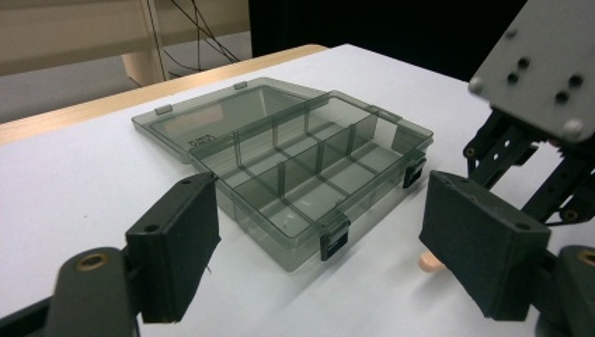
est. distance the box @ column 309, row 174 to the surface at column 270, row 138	10.1 centimeters.
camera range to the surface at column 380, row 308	20.0 centimeters.
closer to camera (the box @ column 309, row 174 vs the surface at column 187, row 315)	The surface at column 187, row 315.
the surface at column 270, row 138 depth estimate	39.7 centimeters.
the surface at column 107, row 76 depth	153.3 centimeters.
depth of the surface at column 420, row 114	42.8 centimeters.
